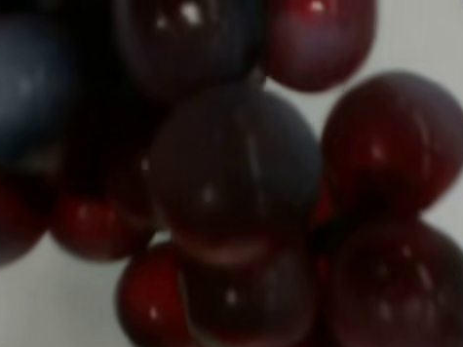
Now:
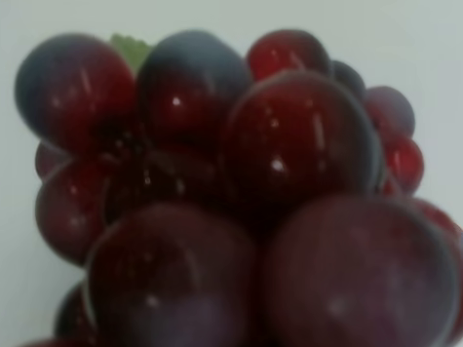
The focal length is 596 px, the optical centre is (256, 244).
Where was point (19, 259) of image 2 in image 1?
[39, 258]
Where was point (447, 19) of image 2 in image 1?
[434, 50]
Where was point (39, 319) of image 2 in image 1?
[55, 311]
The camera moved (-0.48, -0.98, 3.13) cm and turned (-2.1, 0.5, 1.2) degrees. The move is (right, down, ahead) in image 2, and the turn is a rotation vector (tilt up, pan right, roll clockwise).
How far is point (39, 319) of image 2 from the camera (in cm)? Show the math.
Same point in image 1: (55, 311)
Lens distortion: small
Corrected for the turn = (55, 311) rotated by (2.1, -0.5, -1.2) degrees = (51, 293)
Disparity in y = 293 - 319 = -26 px
Pixels from centre = 293 - 244 = 49 px
Depth = (focal length * move down - pixels from centre * move ahead) / disparity = (596 * (-0.98) - 49 * 3.13) / (-26) = (-584.08 - 153.37) / (-26) = -737.45 / (-26) = 28.4 cm
